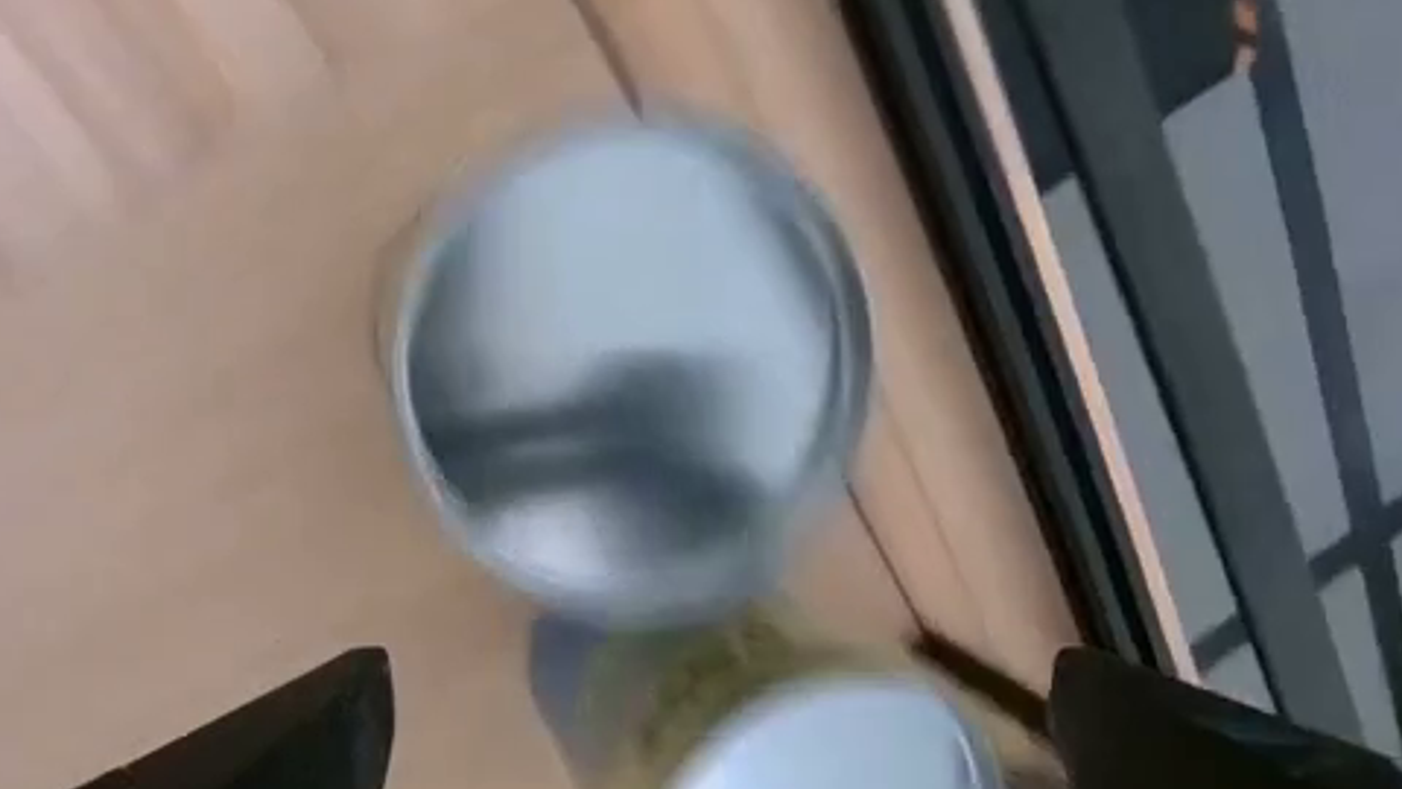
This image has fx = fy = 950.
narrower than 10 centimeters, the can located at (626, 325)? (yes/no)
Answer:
yes
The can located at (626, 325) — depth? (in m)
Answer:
About 0.148 meters from the camera.
